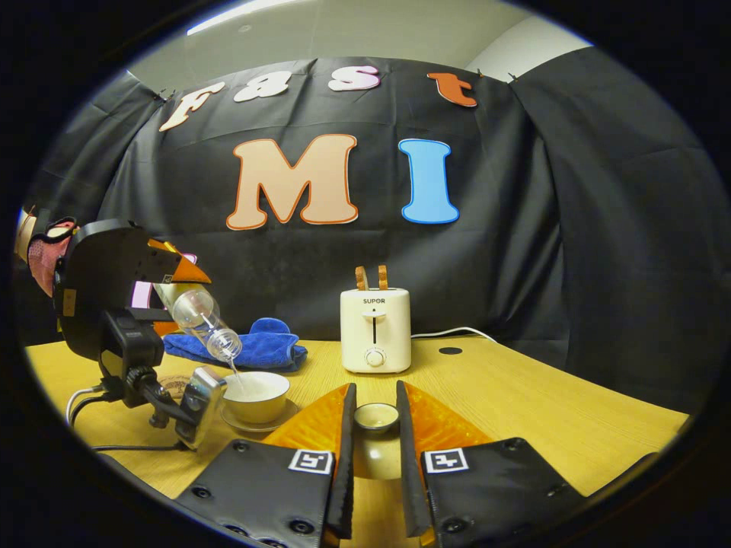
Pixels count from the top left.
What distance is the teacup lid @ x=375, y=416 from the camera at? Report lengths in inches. approx. 4.3 in
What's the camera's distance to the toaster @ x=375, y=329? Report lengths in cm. approx. 42.9 cm
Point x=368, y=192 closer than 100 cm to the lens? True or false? true
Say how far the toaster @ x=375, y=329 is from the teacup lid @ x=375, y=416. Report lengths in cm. approx. 32.1 cm
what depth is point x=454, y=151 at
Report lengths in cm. approx. 68.3 cm
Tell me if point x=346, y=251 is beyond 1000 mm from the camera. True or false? false
